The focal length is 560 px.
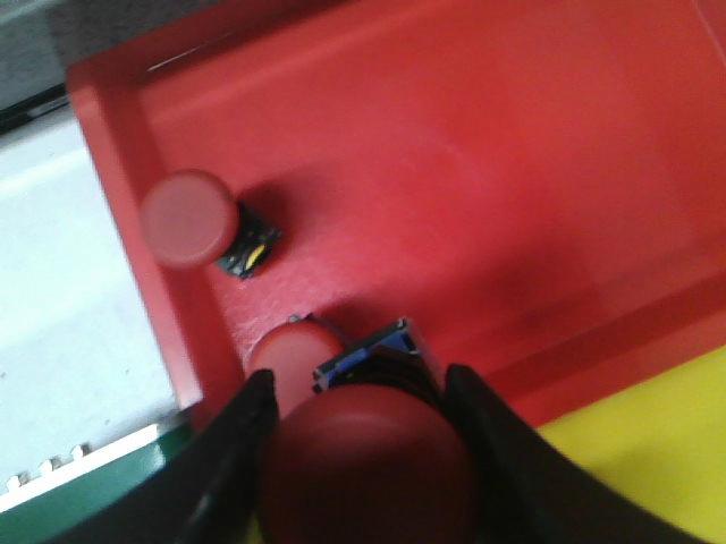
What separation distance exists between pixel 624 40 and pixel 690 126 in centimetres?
5.5

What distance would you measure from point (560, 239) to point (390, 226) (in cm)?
8.5

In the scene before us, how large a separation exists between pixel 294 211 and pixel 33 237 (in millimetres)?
141

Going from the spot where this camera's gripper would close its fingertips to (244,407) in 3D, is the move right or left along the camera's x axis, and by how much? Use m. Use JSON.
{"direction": "left", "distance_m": 0.022}

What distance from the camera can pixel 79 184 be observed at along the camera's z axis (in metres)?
0.301

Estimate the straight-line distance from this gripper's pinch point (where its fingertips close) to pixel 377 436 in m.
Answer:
0.033

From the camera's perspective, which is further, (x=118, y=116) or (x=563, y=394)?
(x=118, y=116)

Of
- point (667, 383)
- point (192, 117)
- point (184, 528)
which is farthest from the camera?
point (192, 117)

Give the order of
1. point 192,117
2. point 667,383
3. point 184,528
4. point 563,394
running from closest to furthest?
point 184,528
point 563,394
point 667,383
point 192,117

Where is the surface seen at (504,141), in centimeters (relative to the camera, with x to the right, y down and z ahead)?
(7.4, -6.0, 28.5)

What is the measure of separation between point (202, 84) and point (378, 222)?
120mm

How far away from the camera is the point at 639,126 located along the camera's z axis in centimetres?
28.2

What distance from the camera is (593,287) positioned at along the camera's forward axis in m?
0.275

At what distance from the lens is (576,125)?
28.4 centimetres

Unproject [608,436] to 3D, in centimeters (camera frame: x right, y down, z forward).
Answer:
(11.9, 8.5, 26.9)

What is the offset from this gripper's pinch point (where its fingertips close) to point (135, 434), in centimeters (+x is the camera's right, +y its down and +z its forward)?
(-8.8, 3.5, 9.7)

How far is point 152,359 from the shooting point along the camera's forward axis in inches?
11.30

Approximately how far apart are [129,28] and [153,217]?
3.45 inches

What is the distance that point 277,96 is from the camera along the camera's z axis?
0.295 meters

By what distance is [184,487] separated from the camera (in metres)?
0.073

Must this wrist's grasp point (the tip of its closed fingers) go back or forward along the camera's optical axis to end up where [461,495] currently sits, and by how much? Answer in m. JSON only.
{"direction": "back", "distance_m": 0.034}

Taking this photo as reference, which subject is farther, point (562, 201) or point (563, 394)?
point (562, 201)

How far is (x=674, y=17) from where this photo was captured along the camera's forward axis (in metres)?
0.286

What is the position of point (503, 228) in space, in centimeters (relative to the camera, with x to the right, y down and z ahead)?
(7.2, -1.5, 28.1)

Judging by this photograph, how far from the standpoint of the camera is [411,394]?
94 millimetres

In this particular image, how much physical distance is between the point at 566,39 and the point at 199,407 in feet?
0.832
